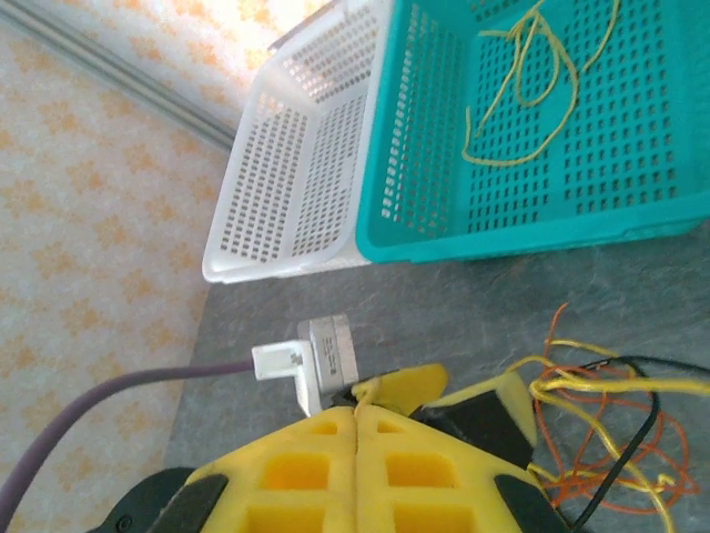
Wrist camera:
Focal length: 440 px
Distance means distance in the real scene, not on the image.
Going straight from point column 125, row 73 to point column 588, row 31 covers 70.1 cm.
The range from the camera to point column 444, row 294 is 41.6 cm.
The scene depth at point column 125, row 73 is 73.0 cm.
